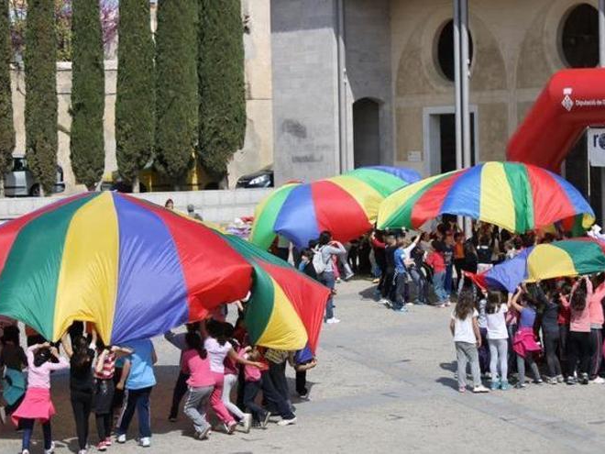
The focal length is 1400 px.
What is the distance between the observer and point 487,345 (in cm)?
1614

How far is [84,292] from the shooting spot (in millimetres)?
13315

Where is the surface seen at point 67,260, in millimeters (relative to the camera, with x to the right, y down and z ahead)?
(-2285, 330, 13597)

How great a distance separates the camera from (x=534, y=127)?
27681 millimetres

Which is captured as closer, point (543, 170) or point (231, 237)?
point (231, 237)

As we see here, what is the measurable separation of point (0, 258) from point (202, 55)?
77.7ft

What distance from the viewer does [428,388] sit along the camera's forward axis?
53.7ft

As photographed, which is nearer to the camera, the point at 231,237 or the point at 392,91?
the point at 231,237

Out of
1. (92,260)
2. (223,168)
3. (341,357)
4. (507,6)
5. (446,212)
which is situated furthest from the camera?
(223,168)

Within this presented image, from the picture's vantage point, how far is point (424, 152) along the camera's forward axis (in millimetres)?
34184

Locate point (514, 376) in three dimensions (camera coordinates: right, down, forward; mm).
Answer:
(2500, 1761, 16481)

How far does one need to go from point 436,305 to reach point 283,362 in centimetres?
917

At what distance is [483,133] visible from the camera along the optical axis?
3265 cm

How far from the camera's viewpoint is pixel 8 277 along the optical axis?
44.5 ft

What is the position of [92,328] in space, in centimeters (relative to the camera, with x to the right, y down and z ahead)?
(-214, 103, 1421)

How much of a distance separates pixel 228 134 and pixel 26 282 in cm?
2458

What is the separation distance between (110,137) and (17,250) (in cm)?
3130

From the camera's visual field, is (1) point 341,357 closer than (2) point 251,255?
No

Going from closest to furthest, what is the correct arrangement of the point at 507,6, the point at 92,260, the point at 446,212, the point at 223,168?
1. the point at 92,260
2. the point at 446,212
3. the point at 507,6
4. the point at 223,168

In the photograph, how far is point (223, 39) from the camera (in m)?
36.9

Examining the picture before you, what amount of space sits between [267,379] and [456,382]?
9.76 ft

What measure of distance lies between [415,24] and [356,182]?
9.51 meters

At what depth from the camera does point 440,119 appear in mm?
34152
